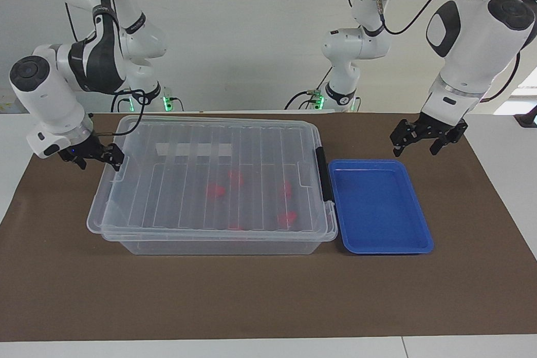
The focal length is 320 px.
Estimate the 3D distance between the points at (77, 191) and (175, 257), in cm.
40.4
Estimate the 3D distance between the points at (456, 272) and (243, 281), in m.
0.605
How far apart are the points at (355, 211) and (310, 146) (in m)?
0.262
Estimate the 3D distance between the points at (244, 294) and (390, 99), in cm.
173.2
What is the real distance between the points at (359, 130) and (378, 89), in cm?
94.1
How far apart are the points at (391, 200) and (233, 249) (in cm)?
53.5
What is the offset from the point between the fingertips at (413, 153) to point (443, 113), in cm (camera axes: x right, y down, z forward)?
-5.2, -5.8, -19.6
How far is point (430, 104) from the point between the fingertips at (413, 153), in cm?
21.1
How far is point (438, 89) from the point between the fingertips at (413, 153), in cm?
21.1
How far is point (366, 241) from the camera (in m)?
0.937
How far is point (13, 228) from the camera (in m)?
0.943
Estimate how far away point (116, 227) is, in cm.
75.7
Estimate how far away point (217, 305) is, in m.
0.827
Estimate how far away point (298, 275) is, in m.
0.879
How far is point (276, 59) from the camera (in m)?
1.776
